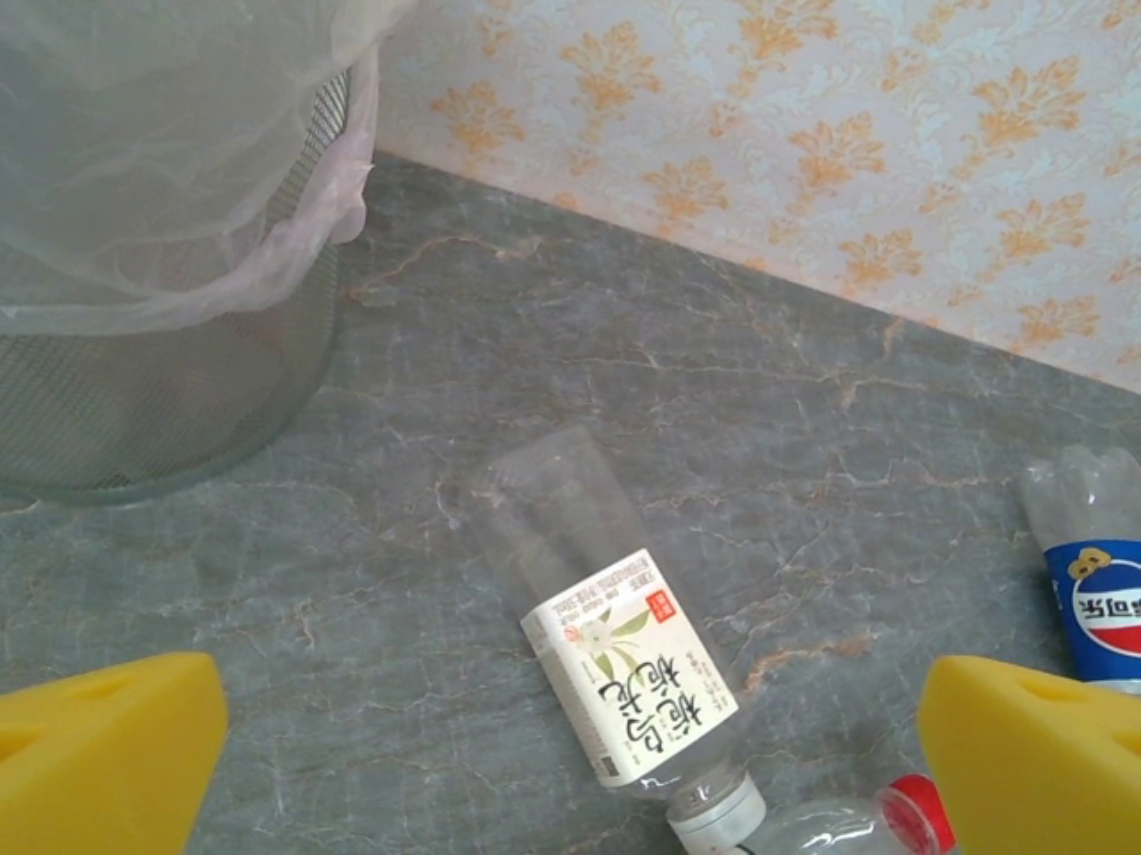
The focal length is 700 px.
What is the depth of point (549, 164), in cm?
45.9
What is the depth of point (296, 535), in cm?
33.6
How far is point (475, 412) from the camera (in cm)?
38.9
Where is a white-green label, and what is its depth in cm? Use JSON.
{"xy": [632, 672], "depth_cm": 29.7}
